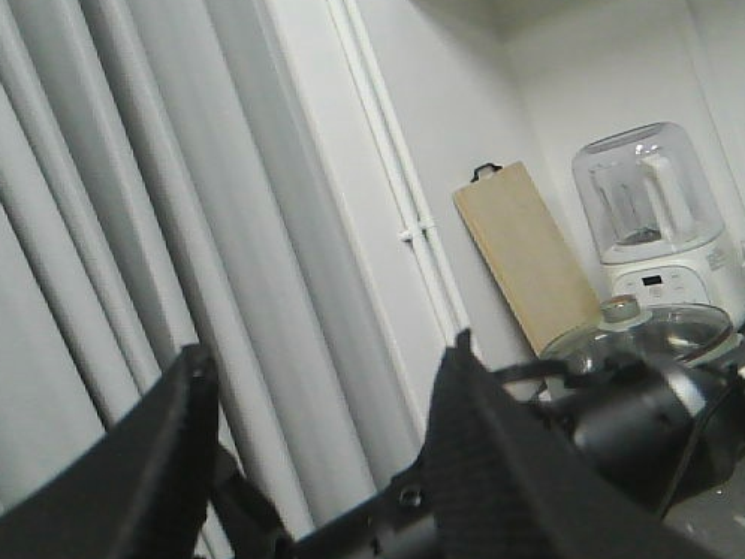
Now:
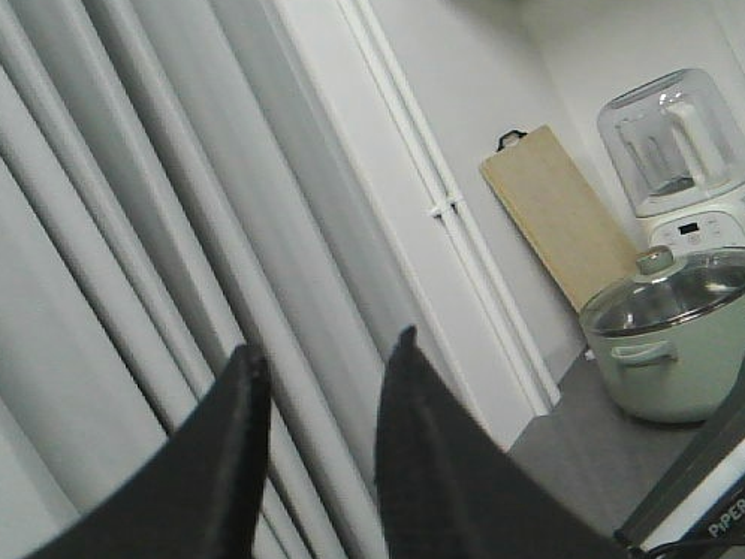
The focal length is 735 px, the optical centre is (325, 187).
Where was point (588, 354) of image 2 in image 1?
[543, 396]
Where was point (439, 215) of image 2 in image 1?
[409, 240]
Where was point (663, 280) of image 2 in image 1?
[626, 329]
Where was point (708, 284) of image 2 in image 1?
[671, 339]
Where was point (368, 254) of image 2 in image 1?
[334, 272]
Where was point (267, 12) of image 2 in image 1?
[259, 14]
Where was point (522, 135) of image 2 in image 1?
[497, 169]
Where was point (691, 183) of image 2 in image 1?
[658, 235]
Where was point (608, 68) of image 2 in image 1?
[587, 112]
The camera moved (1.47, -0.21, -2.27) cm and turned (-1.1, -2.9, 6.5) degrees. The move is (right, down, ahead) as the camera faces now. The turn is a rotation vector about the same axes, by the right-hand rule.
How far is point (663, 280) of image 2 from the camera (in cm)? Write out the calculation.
Match in image 1: (626, 329)
Lens distortion: small
Without the rotation = (626, 329) rotated by (1.1, 2.9, -6.5) degrees = (683, 280)
Parallax in x = 683 - 663 = 20 px
Pixels from centre = 683 - 325 = 358 px
Depth = (focal length * move right - pixels from centre * move ahead) / parallax = (735 * 1.47 - 358 * (-2.27)) / 20 = (1080.45 - (-812.66)) / 20 = 1893.11 / 20 = 94.7 cm
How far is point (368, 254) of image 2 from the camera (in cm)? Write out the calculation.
Match in image 1: (334, 272)
Lens distortion: small
Without the rotation = (334, 272) rotated by (1.1, 2.9, -6.5) degrees = (380, 254)
Parallax in x = 380 - 368 = 12 px
Pixels from centre = 380 - 325 = 55 px
Depth = (focal length * move right - pixels from centre * move ahead) / parallax = (735 * 1.47 - 55 * (-2.27)) / 12 = (1080.45 - (-124.85)) / 12 = 1205.3 / 12 = 100.4 cm
